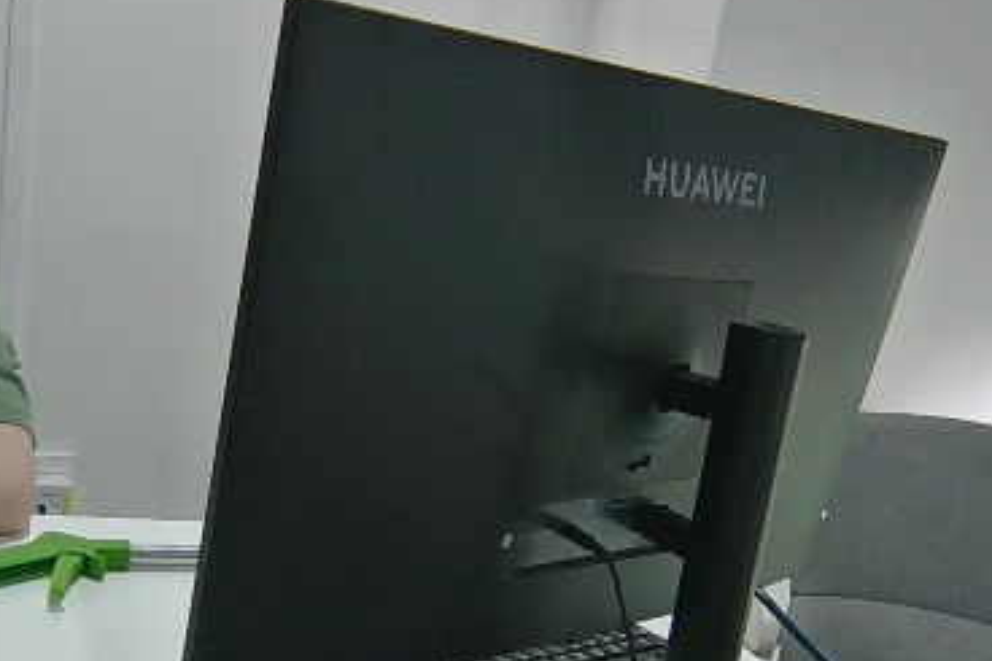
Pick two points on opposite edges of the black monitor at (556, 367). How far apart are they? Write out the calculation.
True span ≈ 31.3 cm
Edges: (500, 651), (616, 66)
Apparent span = √((616 − 500)² + (651 − 66)²) = 596 px
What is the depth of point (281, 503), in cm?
56.4
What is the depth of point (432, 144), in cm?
53.7
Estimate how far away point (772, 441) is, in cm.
63.4
